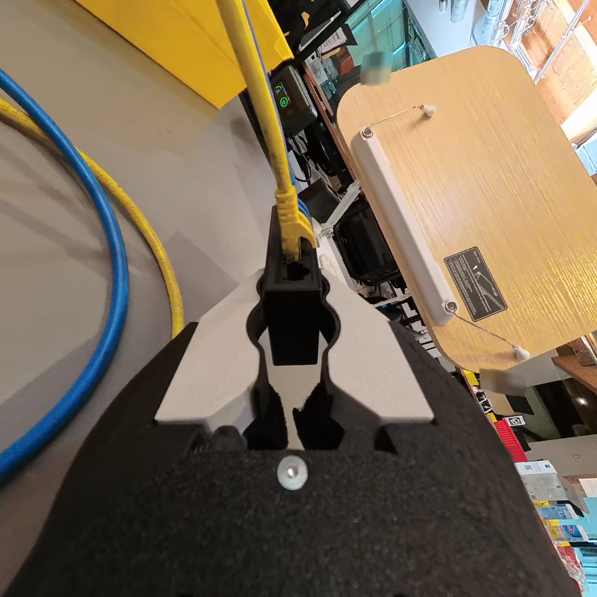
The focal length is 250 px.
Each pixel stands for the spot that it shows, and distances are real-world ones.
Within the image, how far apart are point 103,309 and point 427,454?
132mm

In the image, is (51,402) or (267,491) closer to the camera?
(267,491)

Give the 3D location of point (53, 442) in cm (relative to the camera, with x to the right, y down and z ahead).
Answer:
(-8.2, 4.8, 8.5)

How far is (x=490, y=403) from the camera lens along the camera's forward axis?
361.7cm

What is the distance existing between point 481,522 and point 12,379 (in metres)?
0.131

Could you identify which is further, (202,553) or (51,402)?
(51,402)

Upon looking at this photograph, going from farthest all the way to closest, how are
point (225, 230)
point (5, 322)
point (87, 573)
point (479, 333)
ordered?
point (479, 333), point (225, 230), point (5, 322), point (87, 573)

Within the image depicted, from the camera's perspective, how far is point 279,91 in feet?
1.295

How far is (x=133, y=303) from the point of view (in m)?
0.126

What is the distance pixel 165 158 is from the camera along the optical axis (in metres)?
0.191

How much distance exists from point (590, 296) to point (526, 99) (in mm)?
230

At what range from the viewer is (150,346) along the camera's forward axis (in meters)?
0.125

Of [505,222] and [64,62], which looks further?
[505,222]

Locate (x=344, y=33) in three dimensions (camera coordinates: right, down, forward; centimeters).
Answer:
(49.0, -285.5, 271.9)

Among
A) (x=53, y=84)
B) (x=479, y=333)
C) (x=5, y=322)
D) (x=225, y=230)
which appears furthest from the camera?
(x=479, y=333)

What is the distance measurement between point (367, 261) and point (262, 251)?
154.4 cm

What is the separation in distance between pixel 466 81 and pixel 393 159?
0.435ft

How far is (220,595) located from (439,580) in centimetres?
3.2

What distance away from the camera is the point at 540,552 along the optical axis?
1.72 inches

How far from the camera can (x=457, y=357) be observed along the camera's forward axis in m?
0.249

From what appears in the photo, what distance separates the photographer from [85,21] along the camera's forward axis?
0.177 m

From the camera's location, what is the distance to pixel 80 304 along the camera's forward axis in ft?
0.351

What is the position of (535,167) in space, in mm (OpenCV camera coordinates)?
(260, -144, 280)
